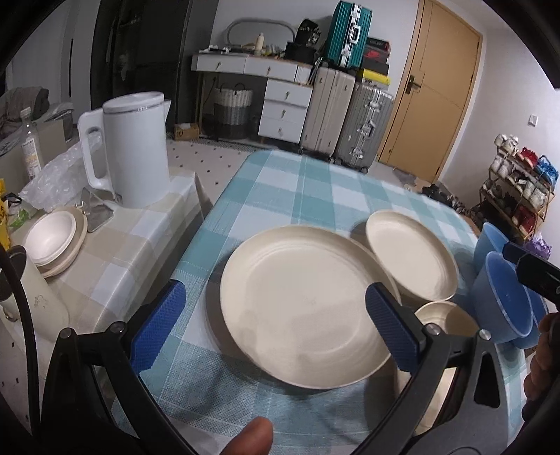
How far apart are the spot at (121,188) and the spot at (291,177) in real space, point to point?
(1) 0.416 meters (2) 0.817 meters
1
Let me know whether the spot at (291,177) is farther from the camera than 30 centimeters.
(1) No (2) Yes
2
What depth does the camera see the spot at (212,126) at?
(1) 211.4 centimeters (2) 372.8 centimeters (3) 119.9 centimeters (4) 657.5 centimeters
1
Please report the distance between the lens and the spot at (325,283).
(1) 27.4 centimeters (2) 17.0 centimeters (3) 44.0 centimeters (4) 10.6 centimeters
1
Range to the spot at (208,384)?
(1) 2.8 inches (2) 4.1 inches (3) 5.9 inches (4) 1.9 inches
3
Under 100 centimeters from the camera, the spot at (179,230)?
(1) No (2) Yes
2
